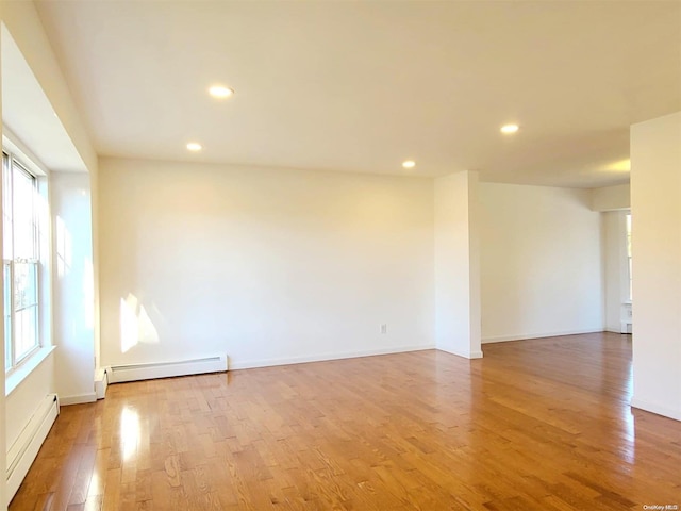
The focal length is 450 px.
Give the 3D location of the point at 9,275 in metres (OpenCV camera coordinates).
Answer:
(-2.28, 0.14, 3.12)

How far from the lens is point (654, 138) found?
11.8 feet

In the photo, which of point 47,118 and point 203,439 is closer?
point 47,118

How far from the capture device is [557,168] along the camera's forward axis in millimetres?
5703

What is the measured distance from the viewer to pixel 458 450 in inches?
117

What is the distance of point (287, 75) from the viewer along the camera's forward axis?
2697mm

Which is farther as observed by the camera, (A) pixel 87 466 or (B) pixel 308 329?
(B) pixel 308 329

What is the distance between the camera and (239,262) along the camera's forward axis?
5312mm

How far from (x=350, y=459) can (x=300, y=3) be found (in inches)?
101

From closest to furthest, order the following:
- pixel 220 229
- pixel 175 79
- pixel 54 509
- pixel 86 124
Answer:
pixel 54 509
pixel 175 79
pixel 86 124
pixel 220 229

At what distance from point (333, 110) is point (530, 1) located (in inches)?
64.6

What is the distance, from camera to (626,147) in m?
4.54

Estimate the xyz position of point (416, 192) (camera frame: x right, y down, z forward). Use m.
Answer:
(1.05, -0.87, 6.25)

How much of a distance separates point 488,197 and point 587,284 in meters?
2.42

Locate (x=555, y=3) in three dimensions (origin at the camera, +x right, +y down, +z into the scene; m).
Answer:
(0.94, -1.10, 1.97)

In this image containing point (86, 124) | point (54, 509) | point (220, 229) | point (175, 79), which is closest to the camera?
point (54, 509)

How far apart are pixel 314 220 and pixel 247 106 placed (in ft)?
8.25

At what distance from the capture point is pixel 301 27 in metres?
2.15

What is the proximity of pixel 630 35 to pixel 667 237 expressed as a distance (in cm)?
194

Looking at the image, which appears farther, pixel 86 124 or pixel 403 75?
pixel 86 124

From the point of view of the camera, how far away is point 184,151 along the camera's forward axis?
4.61 metres

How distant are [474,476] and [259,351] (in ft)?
10.8

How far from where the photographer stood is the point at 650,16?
6.89 ft
